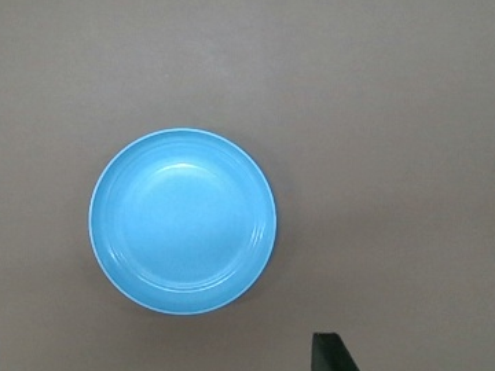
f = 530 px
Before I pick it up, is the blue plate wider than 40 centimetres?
No.

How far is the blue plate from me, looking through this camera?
57.7 centimetres.

